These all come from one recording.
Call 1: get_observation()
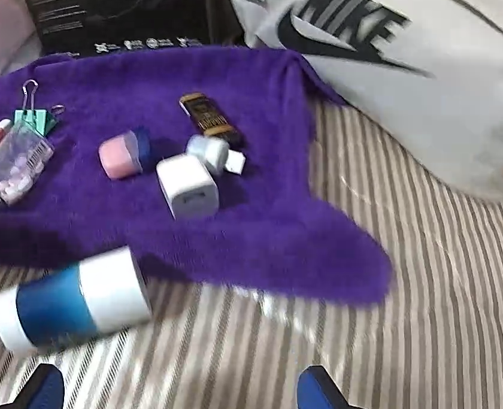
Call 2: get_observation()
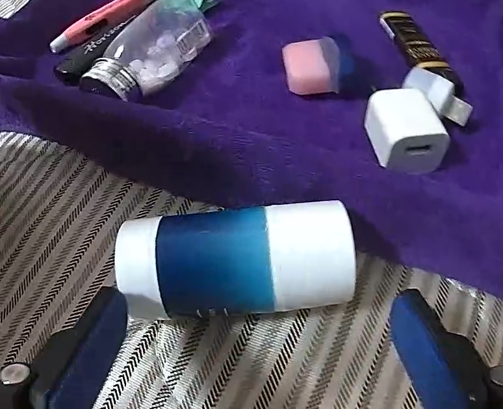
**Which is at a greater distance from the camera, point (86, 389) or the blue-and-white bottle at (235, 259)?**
blue-and-white bottle at (235, 259)

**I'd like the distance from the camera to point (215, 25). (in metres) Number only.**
0.241

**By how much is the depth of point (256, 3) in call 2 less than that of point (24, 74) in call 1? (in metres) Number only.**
0.062

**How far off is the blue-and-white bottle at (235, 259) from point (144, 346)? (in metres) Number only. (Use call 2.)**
0.053

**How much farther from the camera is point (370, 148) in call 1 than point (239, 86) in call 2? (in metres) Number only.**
0.065

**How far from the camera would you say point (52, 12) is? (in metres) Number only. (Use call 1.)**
0.343

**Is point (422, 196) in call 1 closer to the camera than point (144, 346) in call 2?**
No

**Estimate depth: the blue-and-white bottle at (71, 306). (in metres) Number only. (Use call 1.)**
0.147

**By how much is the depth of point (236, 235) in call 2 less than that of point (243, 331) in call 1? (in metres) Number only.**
0.049

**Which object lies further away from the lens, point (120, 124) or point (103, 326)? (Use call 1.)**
point (120, 124)

